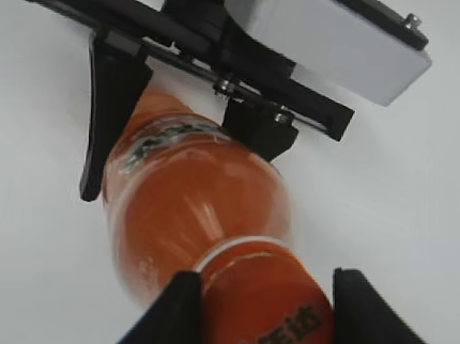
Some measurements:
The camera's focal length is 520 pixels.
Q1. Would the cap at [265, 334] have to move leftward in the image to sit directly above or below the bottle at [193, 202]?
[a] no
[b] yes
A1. b

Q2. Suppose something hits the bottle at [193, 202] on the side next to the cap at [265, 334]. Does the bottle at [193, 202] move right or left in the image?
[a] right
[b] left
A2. b

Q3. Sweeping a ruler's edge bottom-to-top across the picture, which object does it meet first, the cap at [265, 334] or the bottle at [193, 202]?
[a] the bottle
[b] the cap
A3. b

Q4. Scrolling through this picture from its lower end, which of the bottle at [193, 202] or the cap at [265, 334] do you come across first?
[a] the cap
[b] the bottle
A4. a

